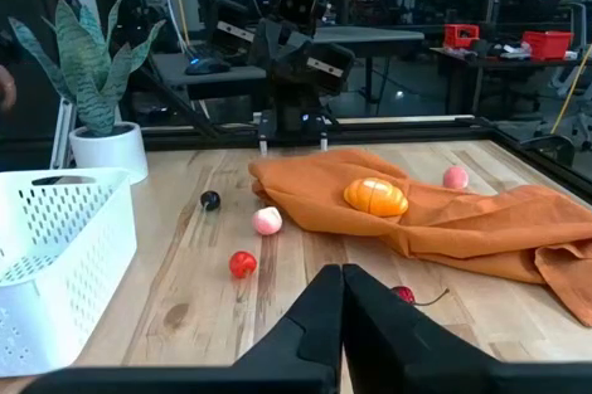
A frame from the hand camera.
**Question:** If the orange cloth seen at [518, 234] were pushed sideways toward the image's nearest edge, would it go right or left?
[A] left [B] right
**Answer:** B

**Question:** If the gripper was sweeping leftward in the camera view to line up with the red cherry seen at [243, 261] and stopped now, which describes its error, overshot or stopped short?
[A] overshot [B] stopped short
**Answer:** B

